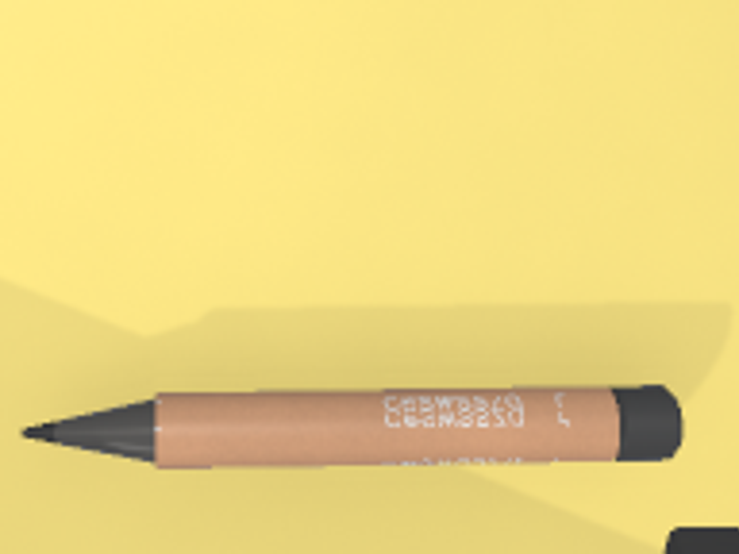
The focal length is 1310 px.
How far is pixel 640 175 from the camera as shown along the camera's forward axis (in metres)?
0.189

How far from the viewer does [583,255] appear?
0.191 meters

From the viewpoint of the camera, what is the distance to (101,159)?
17.6cm

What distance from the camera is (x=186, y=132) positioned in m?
0.177

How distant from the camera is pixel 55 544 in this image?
0.616 feet

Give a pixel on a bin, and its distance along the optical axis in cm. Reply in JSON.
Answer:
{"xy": [190, 67], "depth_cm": 17.6}

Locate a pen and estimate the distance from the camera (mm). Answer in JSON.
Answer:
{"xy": [382, 428], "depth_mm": 181}
